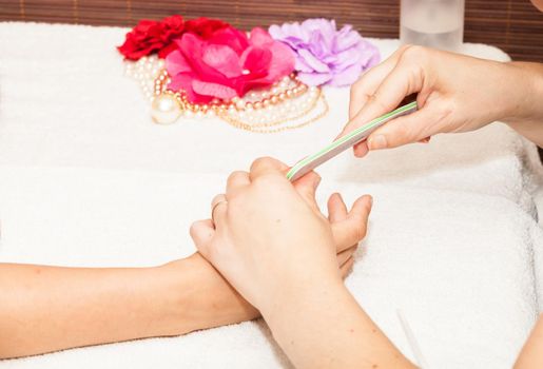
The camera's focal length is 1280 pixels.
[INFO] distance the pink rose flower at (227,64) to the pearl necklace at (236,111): 5 cm
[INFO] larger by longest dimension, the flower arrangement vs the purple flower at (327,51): the flower arrangement
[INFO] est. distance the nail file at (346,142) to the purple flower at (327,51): 31 cm
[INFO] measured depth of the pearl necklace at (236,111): 127 cm
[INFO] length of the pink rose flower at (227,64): 13 cm
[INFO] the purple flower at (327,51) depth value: 131 cm
